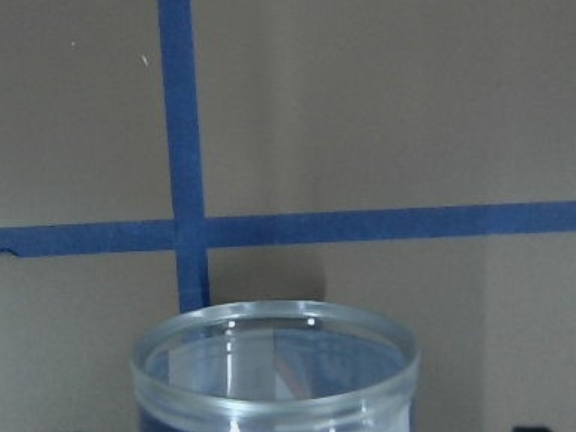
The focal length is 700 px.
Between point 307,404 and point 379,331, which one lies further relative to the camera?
point 379,331

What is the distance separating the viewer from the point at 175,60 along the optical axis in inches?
8.20

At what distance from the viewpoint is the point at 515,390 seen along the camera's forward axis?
0.236 meters

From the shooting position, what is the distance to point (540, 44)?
0.218m

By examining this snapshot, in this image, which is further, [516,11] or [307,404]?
[516,11]

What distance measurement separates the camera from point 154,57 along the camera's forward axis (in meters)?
0.208

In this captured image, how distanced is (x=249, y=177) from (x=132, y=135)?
38 millimetres

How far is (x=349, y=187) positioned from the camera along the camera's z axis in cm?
22.0

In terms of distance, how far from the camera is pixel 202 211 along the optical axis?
0.712 ft

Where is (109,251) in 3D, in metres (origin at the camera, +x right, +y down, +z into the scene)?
(-0.056, 0.011, 0.216)

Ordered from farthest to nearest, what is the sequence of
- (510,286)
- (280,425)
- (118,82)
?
(510,286) > (118,82) > (280,425)

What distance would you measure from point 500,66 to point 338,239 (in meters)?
0.073

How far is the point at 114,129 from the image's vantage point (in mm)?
210

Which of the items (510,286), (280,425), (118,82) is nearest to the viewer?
(280,425)

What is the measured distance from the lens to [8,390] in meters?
0.221

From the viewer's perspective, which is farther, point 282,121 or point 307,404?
point 282,121

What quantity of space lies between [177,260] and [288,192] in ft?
0.135

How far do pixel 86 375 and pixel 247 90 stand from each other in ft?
0.346

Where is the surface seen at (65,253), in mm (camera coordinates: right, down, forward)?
(-70, 12, 215)

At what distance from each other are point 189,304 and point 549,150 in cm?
12.4

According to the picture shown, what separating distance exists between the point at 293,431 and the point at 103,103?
4.45 inches

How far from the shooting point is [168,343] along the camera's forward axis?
0.206 meters

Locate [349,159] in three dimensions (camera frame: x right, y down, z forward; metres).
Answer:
(0.019, -0.018, 0.218)
